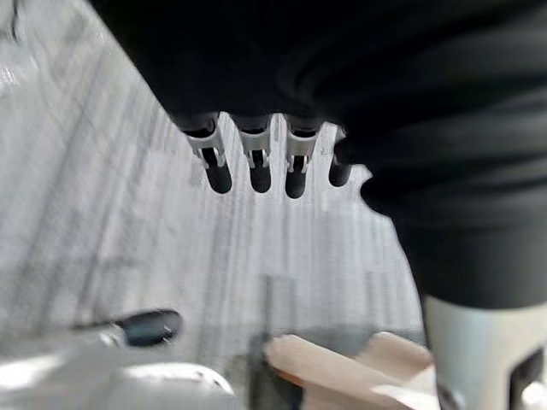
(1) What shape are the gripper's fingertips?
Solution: They are narrow cylinders with rounded ends.
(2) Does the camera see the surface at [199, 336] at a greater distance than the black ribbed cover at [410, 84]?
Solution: Yes
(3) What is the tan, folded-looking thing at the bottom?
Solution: It looks like an open cardboard box with its flaps out.
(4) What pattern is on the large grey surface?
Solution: Streaky stripes
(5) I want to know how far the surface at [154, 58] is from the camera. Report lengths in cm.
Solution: 7.2 centimeters
